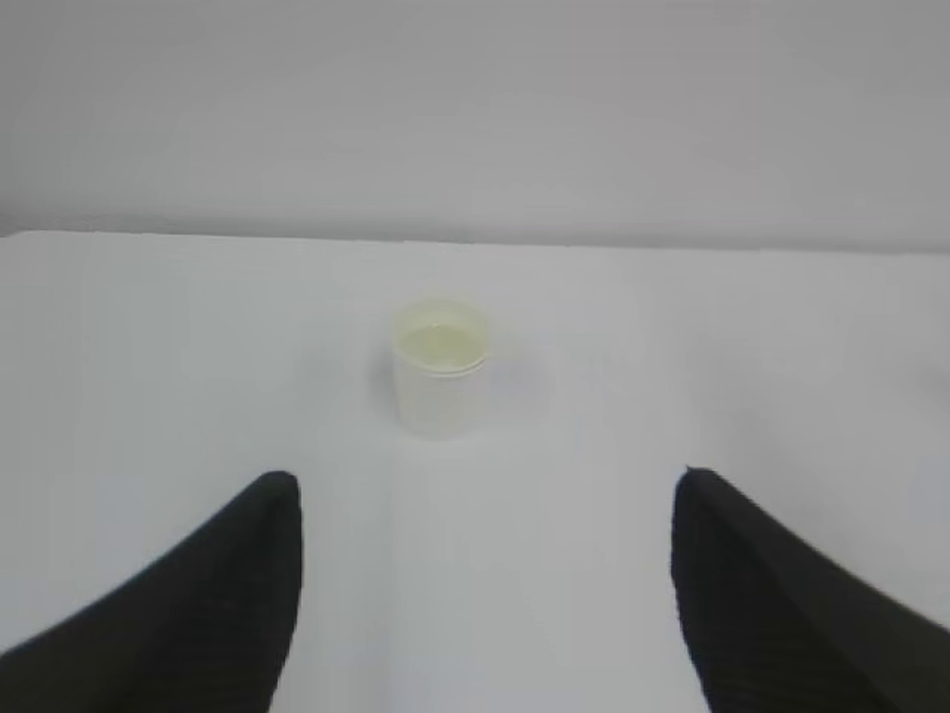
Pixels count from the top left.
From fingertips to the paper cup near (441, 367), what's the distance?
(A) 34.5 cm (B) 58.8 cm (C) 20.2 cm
A

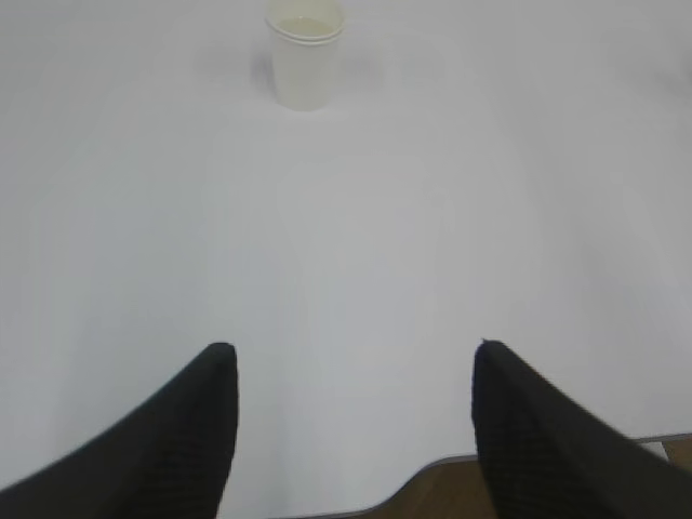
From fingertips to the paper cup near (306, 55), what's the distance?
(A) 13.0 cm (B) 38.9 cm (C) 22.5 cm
B

